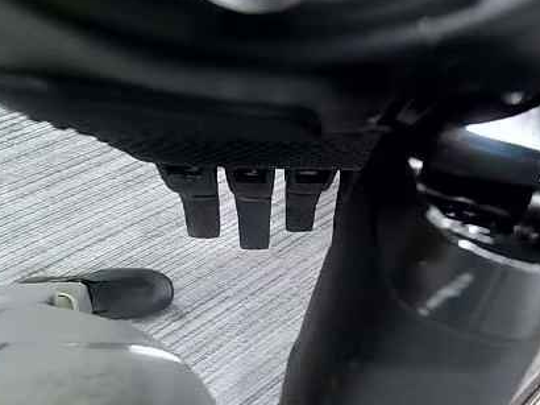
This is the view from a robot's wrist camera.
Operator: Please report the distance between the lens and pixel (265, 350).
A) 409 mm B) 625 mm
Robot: B)
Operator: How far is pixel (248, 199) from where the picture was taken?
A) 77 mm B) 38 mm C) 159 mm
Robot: C)
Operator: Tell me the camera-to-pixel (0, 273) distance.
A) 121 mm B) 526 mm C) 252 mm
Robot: B)
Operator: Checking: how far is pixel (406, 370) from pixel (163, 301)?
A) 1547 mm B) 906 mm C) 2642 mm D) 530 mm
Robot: D)
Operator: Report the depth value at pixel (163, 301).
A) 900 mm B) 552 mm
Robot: B)
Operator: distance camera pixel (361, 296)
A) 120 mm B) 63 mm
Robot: B)
